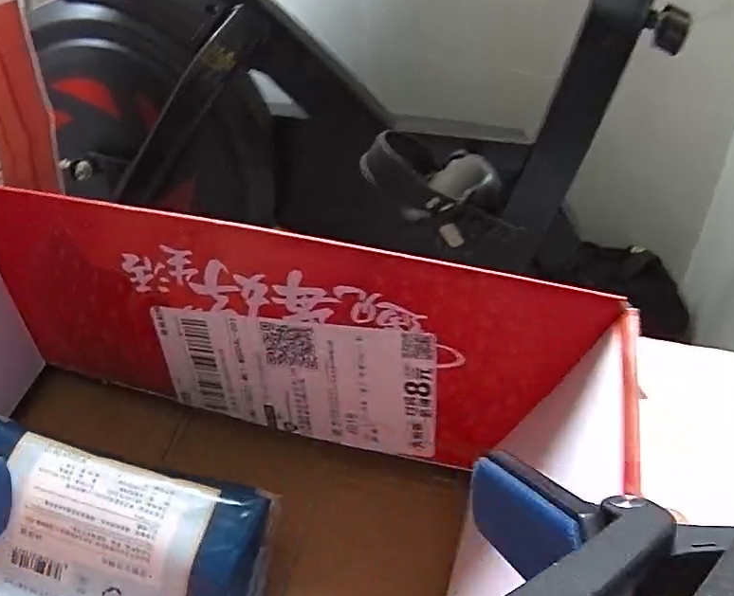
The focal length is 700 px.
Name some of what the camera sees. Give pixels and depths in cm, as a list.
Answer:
- blue-and-white soft pack [124,537]: 25.4 cm
- red cardboard box [371,318]: 28.6 cm

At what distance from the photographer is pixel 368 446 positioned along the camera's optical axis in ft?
1.097

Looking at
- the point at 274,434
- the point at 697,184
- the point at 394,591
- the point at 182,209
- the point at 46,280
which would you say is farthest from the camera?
the point at 697,184

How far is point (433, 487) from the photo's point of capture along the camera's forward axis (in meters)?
0.330

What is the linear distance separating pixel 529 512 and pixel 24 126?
2.515 feet

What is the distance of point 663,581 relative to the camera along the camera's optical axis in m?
0.084

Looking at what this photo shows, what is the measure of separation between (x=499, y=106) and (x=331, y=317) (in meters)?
0.848

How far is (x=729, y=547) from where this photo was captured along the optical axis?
0.079 m

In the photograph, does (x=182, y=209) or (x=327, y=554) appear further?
(x=182, y=209)

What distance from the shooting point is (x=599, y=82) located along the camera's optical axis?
2.319 feet

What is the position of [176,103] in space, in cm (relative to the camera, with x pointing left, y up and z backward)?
(22.4, 23.5, -80.9)

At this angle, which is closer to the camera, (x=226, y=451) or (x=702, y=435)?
(x=226, y=451)

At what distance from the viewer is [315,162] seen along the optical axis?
0.883 m

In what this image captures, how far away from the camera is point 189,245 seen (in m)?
0.287

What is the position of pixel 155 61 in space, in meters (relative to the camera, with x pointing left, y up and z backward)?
(0.251, 0.290, -0.800)

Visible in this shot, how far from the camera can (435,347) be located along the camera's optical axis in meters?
0.288

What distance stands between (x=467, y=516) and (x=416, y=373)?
7.0 centimetres

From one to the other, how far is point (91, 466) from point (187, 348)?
0.076 metres
